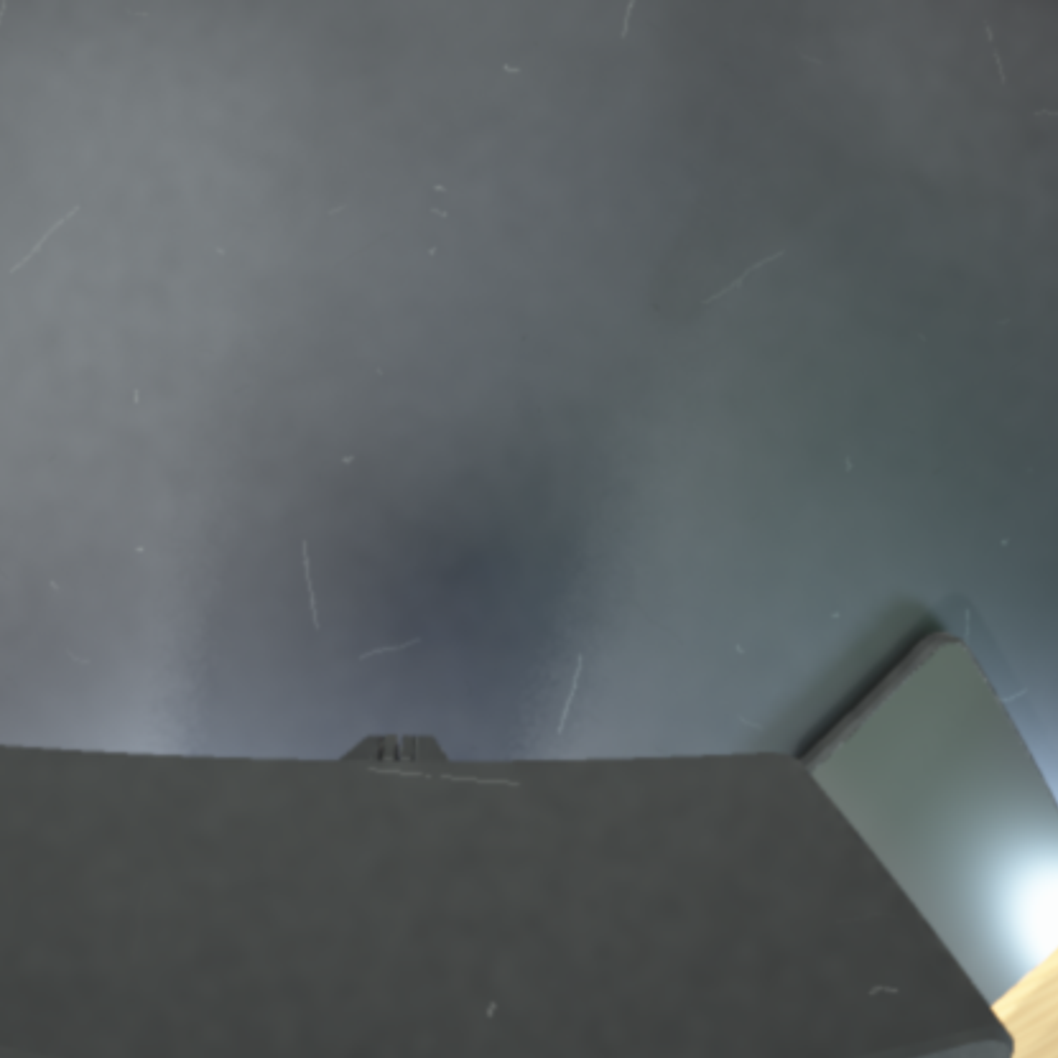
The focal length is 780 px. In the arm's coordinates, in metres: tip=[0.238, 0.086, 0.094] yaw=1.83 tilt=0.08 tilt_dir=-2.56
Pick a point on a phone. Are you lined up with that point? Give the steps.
Phone: pixel (959, 814)
Where the gripper would land: (424, 652)
Offset right in the image ≈ 0.172 m
Offset up in the image ≈ -0.054 m
Image right, in the arm's axes = (cos(yaw), sin(yaw)) = (cos(1.83), sin(1.83)) = (-0.256, 0.967)
Image up, in the arm's axes = (-sin(yaw), cos(yaw)) = (-0.967, -0.256)
Move = offset right × image right + offset up × image up = 0.172 × (-0.256, 0.967) + (-0.054) × (-0.967, -0.256) = (0.008, 0.180) m
Goal = tip + move = (0.238, 0.086) + (0.008, 0.180) = (0.246, 0.266) m
Length of the move = √(0.008² + 0.180²) = 0.180 m
Lined up (within 0.02 m)? 0.180 ≥ 0.02, so no
